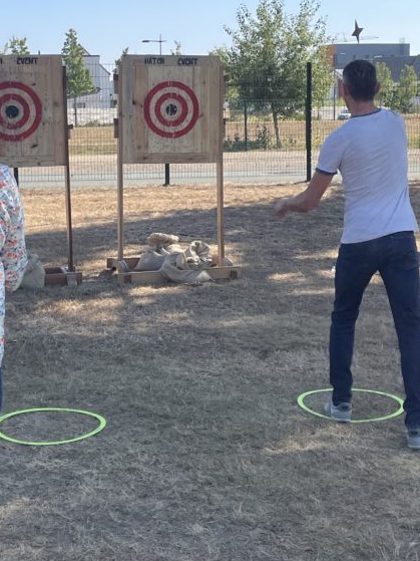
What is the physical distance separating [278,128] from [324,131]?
18.9 ft

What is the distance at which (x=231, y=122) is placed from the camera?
80.8 ft

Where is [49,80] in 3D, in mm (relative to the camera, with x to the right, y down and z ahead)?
(-1535, -1911, 8445)

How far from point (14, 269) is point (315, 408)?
292 centimetres

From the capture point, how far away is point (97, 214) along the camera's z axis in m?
13.0

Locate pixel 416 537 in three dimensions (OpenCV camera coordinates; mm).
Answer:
(808, 1005, 3638)

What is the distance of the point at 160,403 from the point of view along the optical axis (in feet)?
17.1

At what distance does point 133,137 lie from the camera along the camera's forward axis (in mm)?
8527

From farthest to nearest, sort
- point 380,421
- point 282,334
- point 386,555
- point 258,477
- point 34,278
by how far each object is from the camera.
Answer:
point 34,278, point 282,334, point 380,421, point 258,477, point 386,555

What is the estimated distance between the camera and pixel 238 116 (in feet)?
72.3

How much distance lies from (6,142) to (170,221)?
3.77m

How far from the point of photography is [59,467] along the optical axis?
4310 mm

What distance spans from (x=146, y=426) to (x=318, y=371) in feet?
4.67

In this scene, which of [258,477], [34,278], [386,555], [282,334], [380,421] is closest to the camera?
[386,555]

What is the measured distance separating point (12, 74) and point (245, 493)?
5.59 meters

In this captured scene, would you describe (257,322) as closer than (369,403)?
No

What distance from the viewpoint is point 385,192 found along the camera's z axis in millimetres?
4421

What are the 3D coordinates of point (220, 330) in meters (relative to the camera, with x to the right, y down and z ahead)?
(0.07, 0.38, 6.80)

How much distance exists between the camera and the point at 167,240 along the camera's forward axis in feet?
29.9

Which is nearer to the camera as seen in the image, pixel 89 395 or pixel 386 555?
pixel 386 555

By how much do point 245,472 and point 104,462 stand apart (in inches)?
26.8

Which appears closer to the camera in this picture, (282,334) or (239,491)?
(239,491)

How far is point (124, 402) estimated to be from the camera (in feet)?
17.2
